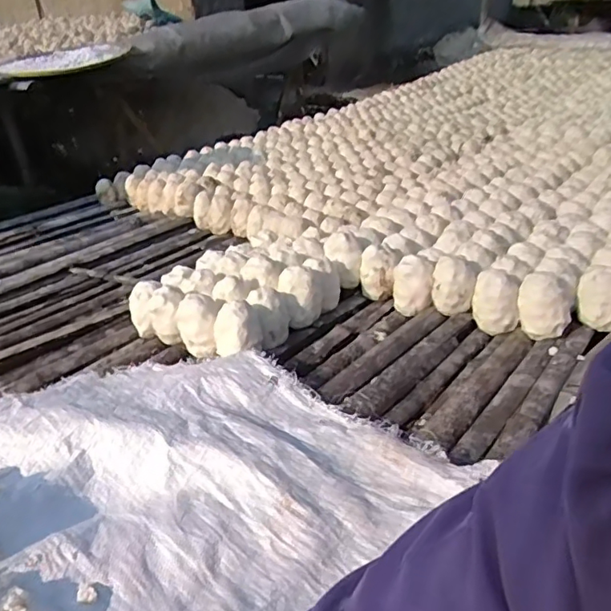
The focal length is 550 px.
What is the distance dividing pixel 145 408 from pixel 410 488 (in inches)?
14.98

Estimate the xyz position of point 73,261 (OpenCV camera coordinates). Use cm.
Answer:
(-56.2, -10.6, 134.2)

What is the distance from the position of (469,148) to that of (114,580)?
1.511m

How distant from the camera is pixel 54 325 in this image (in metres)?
1.143

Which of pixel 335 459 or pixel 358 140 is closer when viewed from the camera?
pixel 335 459

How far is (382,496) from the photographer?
673 millimetres

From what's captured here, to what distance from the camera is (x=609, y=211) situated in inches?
46.89

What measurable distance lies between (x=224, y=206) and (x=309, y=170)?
32.4 centimetres

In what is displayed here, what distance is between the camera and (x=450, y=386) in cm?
86.5

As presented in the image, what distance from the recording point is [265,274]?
3.304ft

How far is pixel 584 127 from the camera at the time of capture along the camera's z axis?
1816 millimetres

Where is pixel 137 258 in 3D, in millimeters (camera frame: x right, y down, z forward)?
(-420, -117, 1388)

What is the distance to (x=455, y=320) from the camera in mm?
997

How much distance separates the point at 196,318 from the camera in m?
0.936

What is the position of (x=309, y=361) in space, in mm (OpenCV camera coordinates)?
(6, 95, 944)

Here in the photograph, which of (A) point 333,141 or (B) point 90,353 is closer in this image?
(B) point 90,353

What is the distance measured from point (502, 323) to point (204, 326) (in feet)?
1.680

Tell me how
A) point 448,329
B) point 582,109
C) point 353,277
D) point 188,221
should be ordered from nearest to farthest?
1. point 448,329
2. point 353,277
3. point 188,221
4. point 582,109

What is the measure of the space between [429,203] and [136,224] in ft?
2.624

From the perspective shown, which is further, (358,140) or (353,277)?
(358,140)

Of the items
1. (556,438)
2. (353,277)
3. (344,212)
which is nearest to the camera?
(556,438)

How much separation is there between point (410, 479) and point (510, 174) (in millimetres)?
1054

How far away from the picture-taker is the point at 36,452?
0.728m
